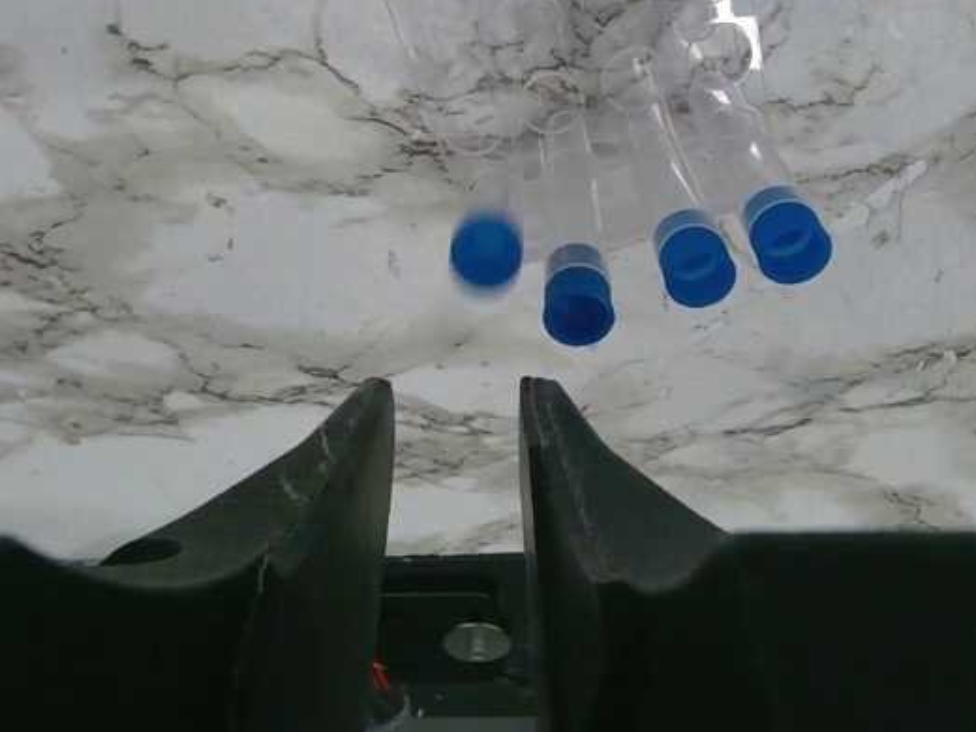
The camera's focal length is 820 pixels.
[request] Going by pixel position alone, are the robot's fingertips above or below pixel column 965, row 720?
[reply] Above
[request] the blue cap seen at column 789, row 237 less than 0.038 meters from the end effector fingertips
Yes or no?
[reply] No
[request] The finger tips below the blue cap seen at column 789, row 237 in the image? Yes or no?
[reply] Yes
